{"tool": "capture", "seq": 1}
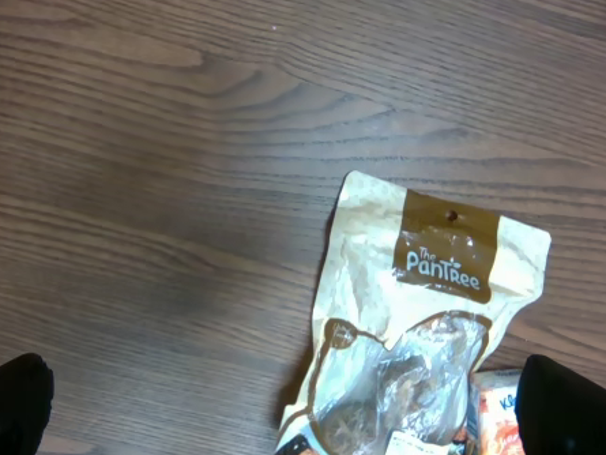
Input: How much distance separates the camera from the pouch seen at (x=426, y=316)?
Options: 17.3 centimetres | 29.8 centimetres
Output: 29.8 centimetres
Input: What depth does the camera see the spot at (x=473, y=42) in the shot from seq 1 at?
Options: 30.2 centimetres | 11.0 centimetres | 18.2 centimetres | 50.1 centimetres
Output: 30.2 centimetres
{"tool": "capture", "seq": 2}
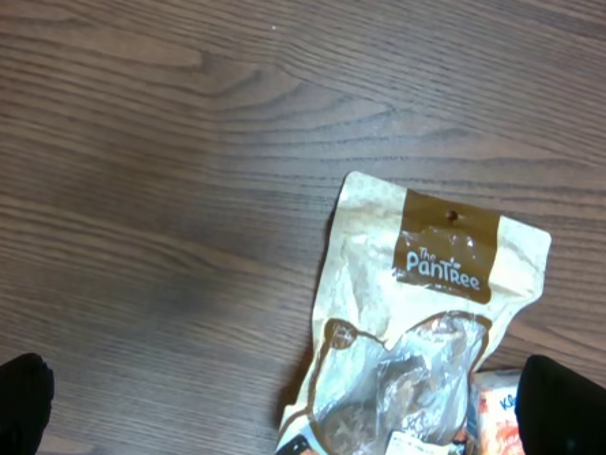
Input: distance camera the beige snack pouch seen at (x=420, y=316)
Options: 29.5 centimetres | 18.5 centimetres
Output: 29.5 centimetres
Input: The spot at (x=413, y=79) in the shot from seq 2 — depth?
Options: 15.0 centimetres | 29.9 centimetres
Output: 29.9 centimetres
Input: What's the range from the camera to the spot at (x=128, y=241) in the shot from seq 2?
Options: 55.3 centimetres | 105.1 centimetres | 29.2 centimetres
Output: 29.2 centimetres
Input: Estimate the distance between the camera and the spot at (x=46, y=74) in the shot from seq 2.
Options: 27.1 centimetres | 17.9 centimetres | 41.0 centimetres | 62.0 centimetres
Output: 27.1 centimetres
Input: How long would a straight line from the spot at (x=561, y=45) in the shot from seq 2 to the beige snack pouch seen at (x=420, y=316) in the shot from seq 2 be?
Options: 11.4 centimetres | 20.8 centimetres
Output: 20.8 centimetres
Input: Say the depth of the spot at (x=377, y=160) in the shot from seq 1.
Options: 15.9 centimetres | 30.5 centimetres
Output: 30.5 centimetres
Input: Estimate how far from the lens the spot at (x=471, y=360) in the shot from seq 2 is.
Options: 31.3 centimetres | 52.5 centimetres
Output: 31.3 centimetres
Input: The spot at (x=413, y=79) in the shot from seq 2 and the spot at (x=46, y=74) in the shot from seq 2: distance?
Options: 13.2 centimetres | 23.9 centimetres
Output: 23.9 centimetres
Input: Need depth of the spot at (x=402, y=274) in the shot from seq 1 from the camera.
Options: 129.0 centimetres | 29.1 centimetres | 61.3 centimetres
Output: 29.1 centimetres
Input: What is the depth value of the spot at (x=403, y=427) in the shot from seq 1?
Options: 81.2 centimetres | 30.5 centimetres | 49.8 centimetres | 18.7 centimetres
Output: 30.5 centimetres
